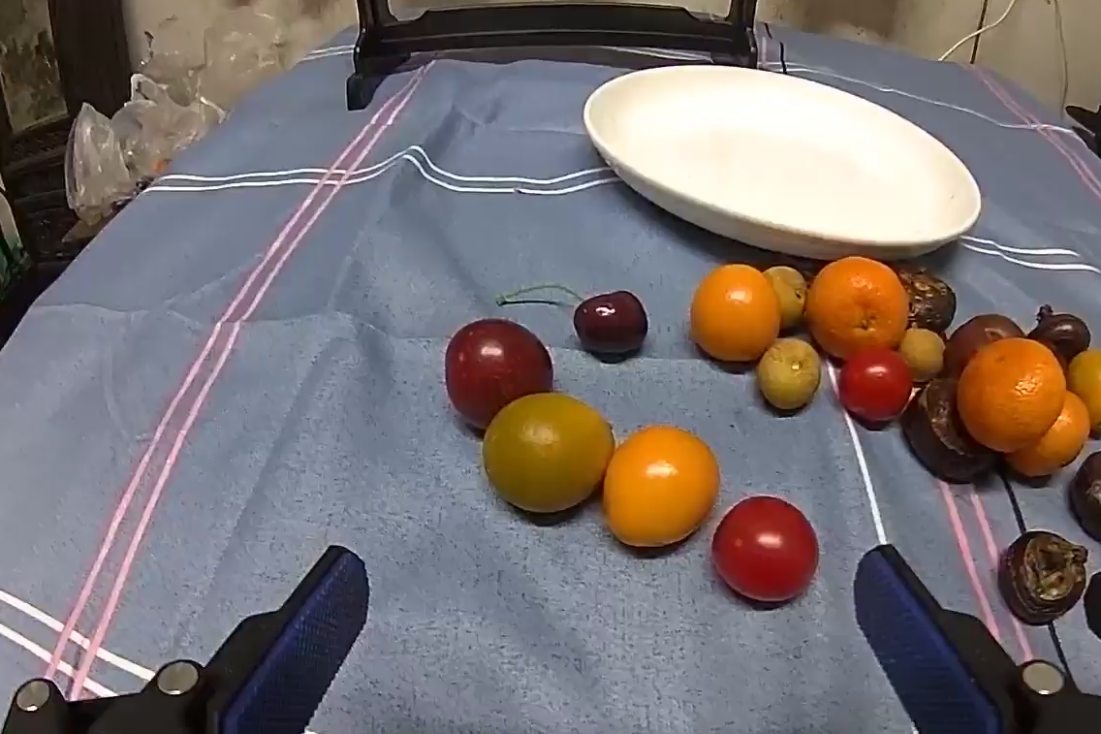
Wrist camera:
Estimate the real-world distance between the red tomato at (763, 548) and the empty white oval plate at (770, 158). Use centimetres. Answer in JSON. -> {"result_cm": 29.5}
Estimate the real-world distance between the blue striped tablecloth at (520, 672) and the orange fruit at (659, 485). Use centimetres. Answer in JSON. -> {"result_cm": 6.7}
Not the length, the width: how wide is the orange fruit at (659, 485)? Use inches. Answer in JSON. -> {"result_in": 1.4}
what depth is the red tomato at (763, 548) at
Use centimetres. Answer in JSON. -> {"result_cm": 16.0}
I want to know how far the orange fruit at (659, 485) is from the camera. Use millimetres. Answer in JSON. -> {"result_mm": 170}
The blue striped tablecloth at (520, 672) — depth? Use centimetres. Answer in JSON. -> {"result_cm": 15.3}
